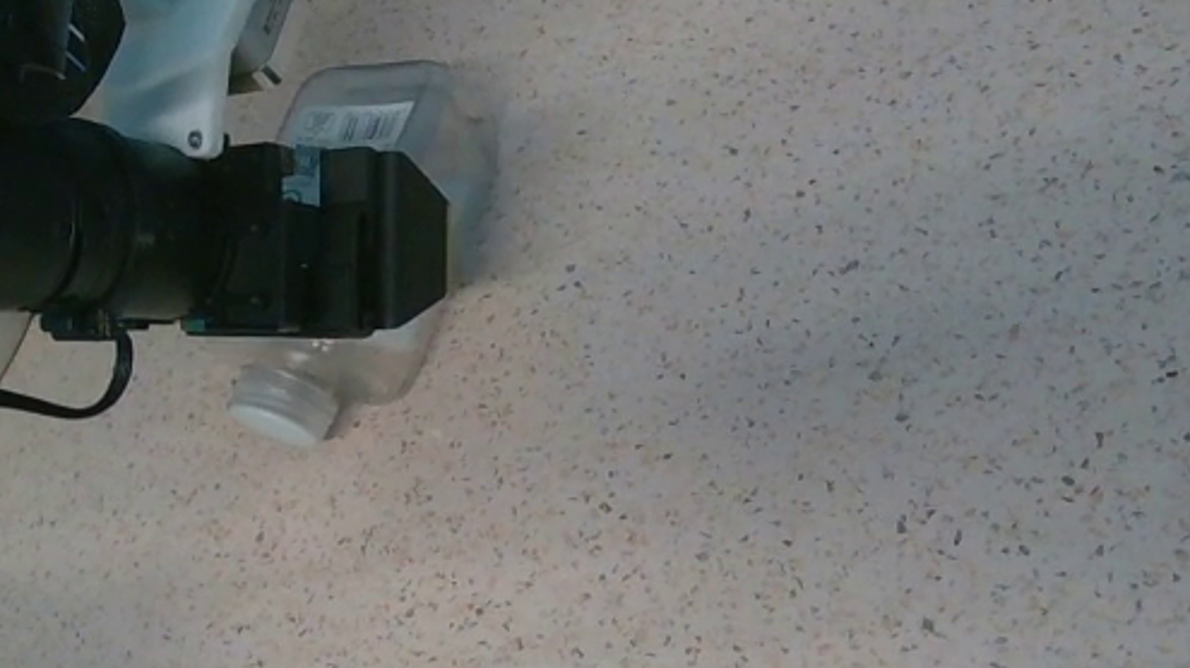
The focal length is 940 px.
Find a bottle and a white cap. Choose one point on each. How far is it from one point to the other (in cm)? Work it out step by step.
Bottle: pixel (445, 145), depth ≈ 37.1 cm
White cap: pixel (282, 402), depth ≈ 37.1 cm
Difference in the image plane ≈ 12.0 cm
Depth difference = 37.1 - 37.1 = 0.0 cm
Total distance = √(difference in the image plane² + depth difference²) = √(12.0² + 0.0²) = 12.0 cm
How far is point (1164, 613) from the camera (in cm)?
25.1
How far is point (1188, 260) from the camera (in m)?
0.282
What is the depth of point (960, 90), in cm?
33.7
